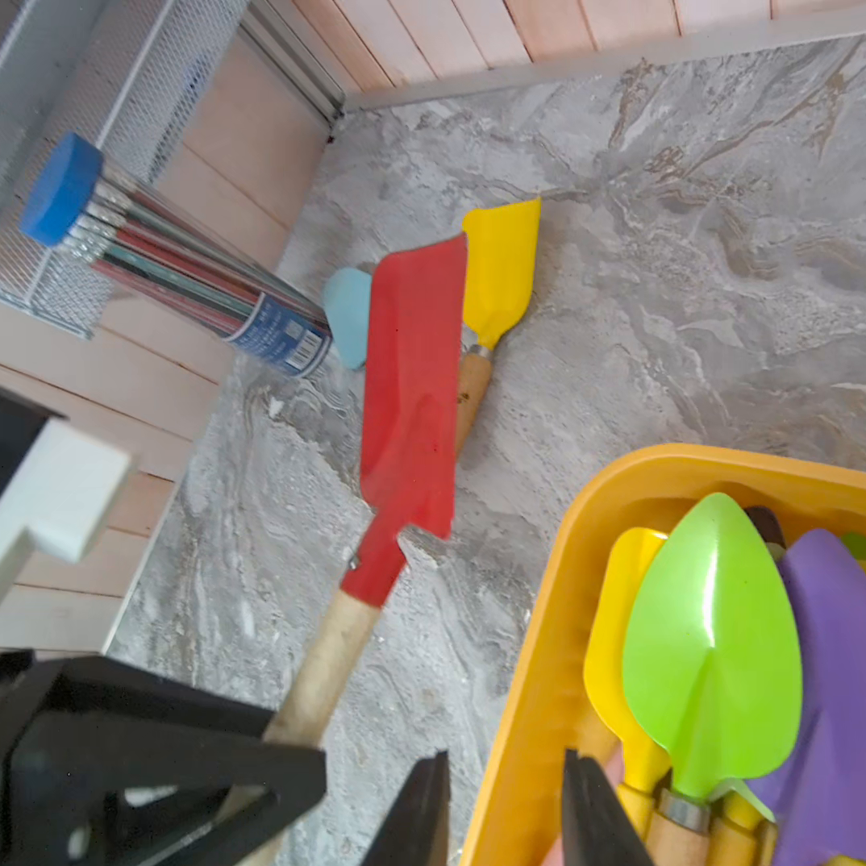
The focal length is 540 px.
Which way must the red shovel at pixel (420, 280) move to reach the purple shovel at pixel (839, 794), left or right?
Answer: right
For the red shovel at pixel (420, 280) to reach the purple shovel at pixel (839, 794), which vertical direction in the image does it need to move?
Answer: down
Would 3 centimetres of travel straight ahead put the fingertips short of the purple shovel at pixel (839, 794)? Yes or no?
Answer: yes
